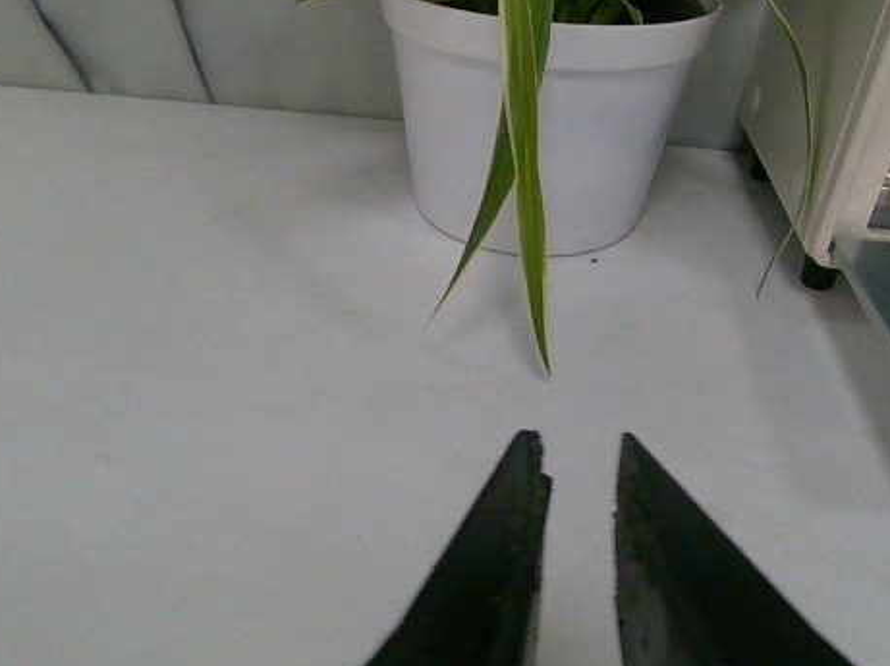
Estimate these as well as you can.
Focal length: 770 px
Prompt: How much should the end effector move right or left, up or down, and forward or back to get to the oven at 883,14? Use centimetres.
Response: The arm brings its fingertips to the oven at 883,14 by translating the gripper 15cm to the right, 1cm up and 27cm forward.

